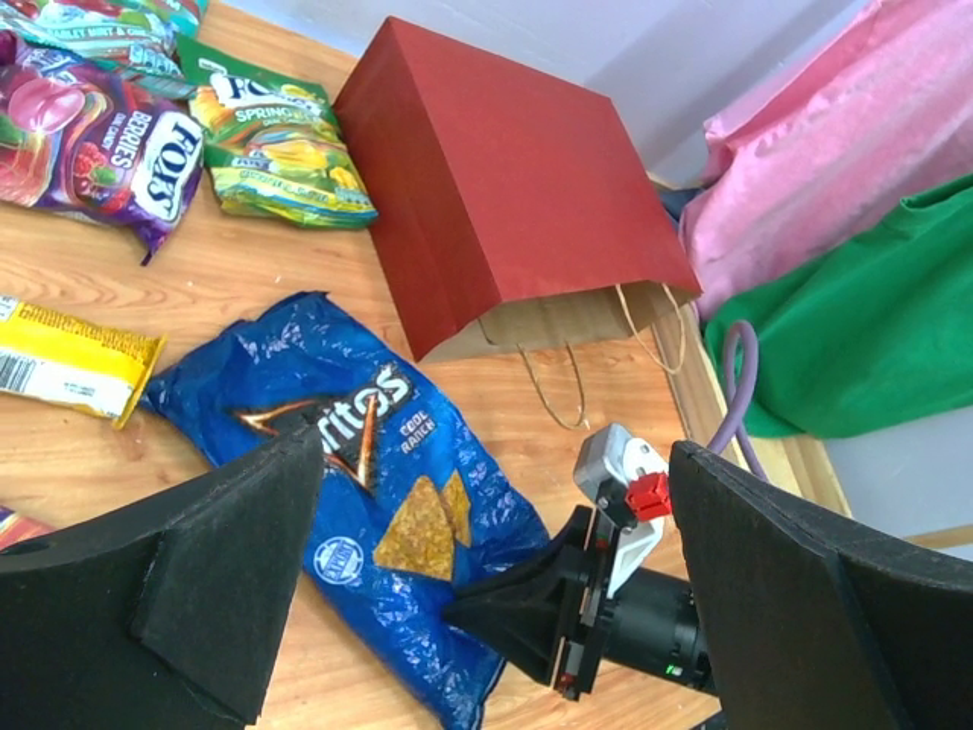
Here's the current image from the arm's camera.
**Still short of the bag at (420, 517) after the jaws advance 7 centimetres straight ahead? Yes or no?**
Yes

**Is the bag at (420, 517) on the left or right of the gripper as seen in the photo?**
Left

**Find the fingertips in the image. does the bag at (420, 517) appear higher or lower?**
Lower

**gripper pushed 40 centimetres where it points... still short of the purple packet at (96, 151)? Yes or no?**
No

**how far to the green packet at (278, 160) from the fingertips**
40.2 centimetres

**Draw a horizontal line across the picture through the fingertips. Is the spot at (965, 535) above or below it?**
Below

